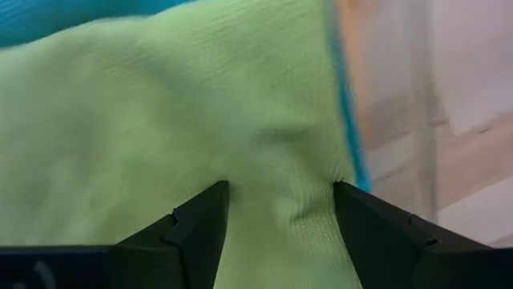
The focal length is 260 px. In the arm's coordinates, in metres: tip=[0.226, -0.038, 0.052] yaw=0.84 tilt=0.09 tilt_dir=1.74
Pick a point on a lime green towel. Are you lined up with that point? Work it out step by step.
Lime green towel: at (160, 120)
Going straight down, the gripper lands at: (280, 186)
Error right in the image ≈ -0.054 m
Error up in the image ≈ 0.028 m
Image right, in the arm's axes = (cos(yaw), sin(yaw)) = (cos(0.84), sin(0.84)) = (0.667, 0.745)
Image up, in the arm's axes = (-sin(yaw), cos(yaw)) = (-0.745, 0.667)
Move = error right · image right + error up · image up = -0.054 · (0.667, 0.745) + 0.028 · (-0.745, 0.667) = (-0.057, -0.022) m
New position = tip + move = (0.226, -0.038) + (-0.057, -0.022) = (0.169, -0.060) m
Length of the move = √((-0.057)² + (-0.022)²) = 0.061 m
Lined up (within 0.02 m)? 0.061 ≥ 0.02, so no
